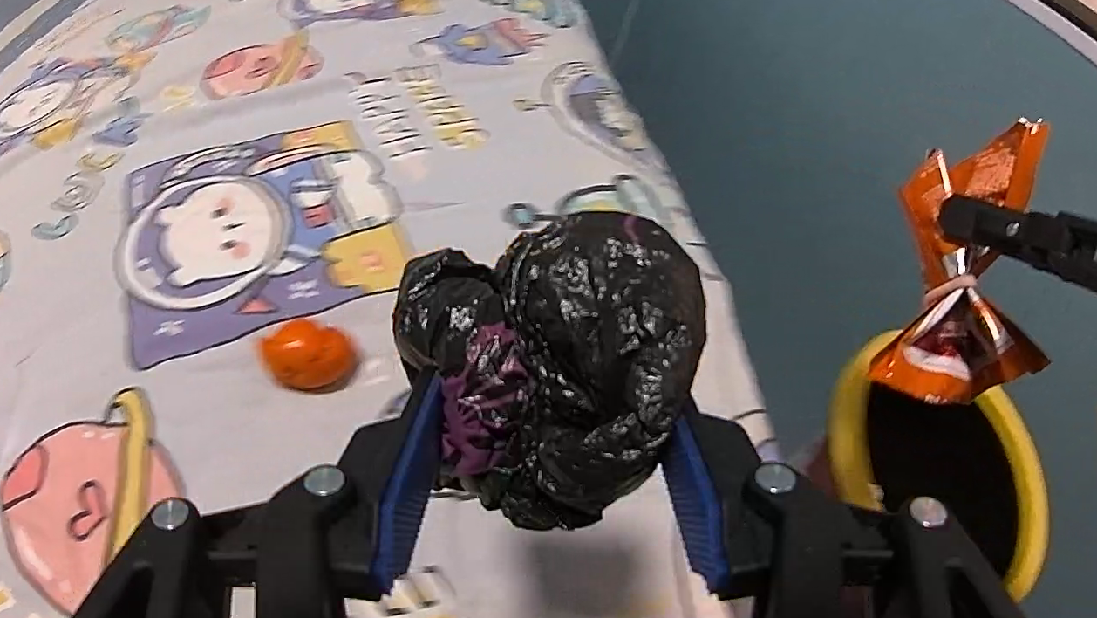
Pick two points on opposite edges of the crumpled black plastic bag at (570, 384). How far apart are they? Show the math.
Physical size ≈ 6.4 cm
Opposite edges: (524, 233), (608, 507)
Apparent size = √((608 − 524)² + (507 − 233)²) = 287 px
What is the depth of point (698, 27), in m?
1.23
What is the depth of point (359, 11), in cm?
75.7
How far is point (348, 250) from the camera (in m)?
0.42
